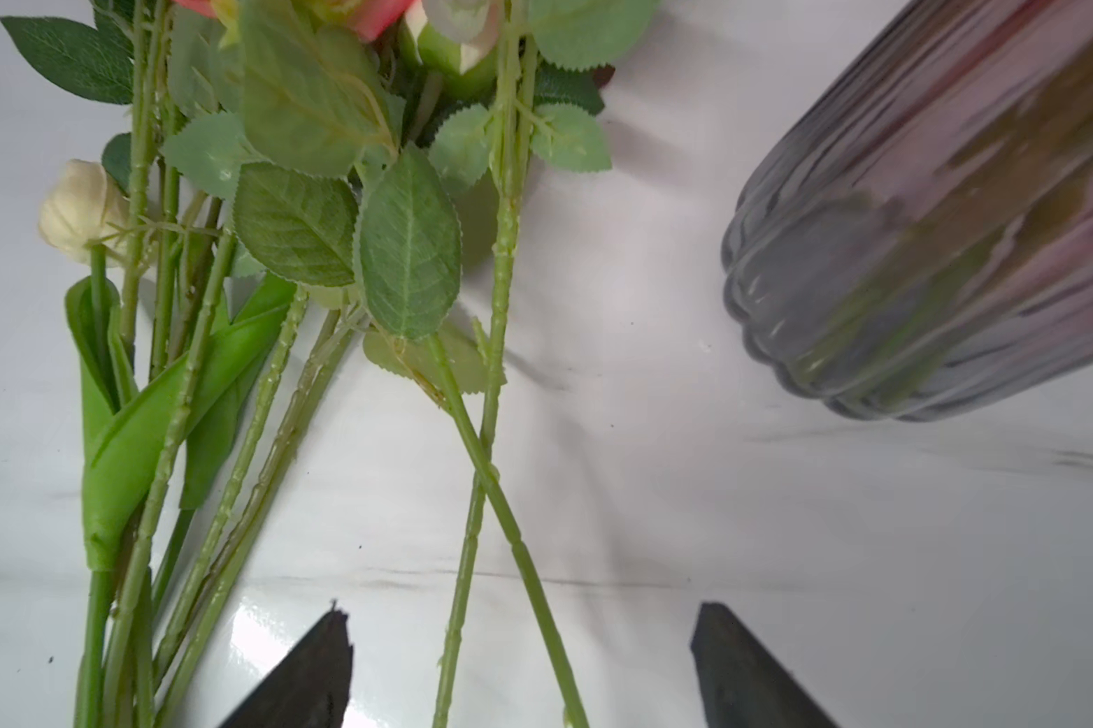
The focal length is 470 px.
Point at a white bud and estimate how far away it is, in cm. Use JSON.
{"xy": [85, 209], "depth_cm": 19.2}
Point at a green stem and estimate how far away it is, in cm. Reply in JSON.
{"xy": [337, 332], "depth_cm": 18.3}
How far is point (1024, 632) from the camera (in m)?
0.154
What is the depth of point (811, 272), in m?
0.129
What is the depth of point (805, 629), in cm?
16.0
